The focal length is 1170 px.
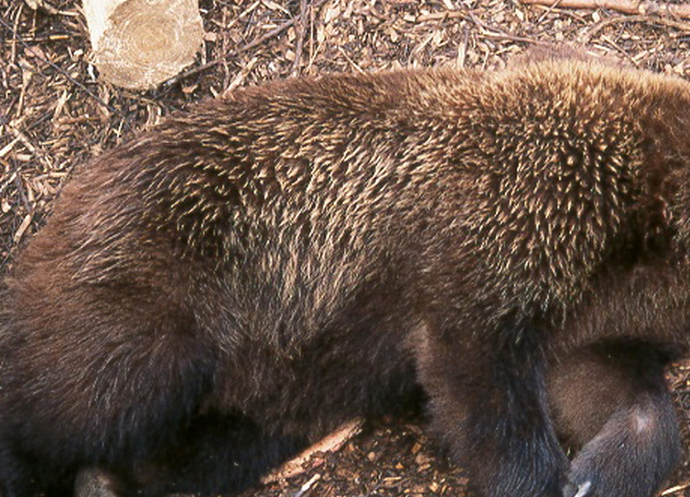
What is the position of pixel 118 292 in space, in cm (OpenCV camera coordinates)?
(-103, 20, 531)

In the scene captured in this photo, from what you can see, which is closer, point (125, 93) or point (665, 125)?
point (665, 125)

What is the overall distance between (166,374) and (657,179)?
95.9 inches

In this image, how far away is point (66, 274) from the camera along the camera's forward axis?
17.7 feet

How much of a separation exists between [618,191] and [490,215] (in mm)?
598

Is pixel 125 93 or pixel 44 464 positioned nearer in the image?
pixel 44 464

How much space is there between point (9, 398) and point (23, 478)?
40 centimetres

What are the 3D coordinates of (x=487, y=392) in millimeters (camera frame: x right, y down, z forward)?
(631, 638, 5167)

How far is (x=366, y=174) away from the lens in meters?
5.50

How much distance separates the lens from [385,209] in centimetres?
546

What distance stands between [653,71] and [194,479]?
3.39 metres

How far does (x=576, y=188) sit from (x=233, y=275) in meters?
1.63

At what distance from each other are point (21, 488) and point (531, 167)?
284 centimetres

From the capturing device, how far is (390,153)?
5.51m

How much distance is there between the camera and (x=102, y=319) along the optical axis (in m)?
5.28

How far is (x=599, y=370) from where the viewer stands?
5677mm

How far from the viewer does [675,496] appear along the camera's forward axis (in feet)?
17.9

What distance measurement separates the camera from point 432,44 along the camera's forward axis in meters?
6.87

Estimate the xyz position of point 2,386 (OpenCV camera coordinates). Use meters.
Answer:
(-1.63, 0.66, 5.53)

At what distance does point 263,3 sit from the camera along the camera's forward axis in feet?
23.1
